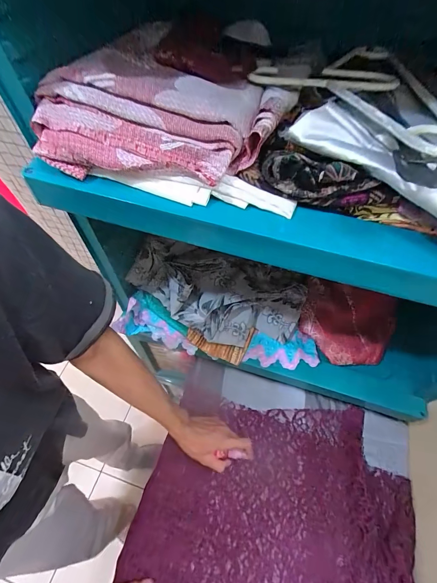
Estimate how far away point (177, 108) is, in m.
0.285
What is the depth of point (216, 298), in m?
0.592
